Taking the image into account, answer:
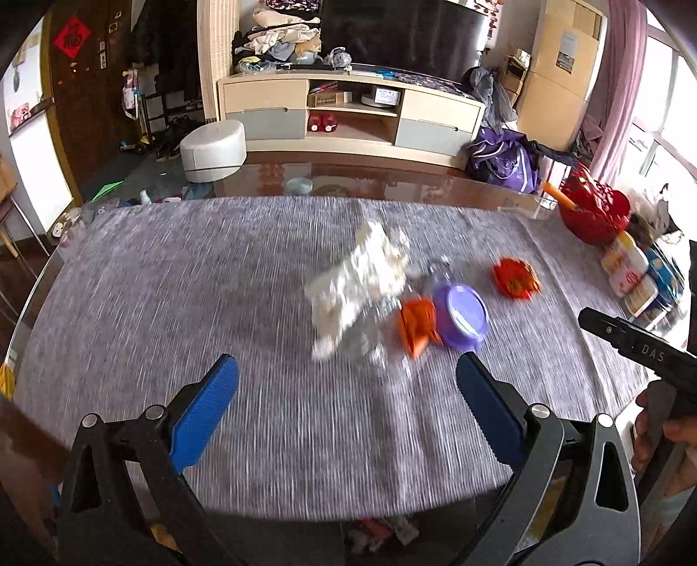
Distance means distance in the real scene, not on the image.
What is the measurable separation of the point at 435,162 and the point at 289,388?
160.5cm

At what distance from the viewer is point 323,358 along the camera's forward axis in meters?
0.24

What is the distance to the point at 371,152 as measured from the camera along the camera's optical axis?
1.43m

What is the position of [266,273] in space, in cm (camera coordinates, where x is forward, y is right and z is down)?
(29.4, -9.4, -0.8)

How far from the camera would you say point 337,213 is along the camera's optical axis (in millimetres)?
377

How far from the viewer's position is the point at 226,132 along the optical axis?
100.2 centimetres

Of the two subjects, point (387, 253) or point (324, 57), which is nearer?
point (387, 253)

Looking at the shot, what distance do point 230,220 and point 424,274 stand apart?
0.27m

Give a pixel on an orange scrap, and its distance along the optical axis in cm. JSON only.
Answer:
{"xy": [416, 325], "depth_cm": 22.6}

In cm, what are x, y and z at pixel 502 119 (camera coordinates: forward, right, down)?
(130.0, 99.3, -104.4)

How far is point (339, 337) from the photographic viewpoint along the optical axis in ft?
0.75

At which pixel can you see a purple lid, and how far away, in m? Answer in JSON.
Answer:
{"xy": [462, 322], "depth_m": 0.246}

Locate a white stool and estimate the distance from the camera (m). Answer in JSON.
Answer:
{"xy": [214, 148], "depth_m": 0.932}

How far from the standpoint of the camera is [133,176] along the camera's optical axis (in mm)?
1175

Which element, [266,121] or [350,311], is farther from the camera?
[266,121]

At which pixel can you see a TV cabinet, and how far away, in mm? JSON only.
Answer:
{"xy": [349, 109], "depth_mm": 1268}

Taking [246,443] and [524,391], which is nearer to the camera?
[246,443]

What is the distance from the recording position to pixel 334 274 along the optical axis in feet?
0.75

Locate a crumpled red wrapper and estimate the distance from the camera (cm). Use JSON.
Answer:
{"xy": [516, 279], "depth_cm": 29.3}

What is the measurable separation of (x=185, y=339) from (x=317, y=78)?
142.6 cm

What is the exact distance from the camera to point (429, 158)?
1.45 metres

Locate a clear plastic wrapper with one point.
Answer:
(375, 344)

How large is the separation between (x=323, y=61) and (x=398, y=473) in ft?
5.97
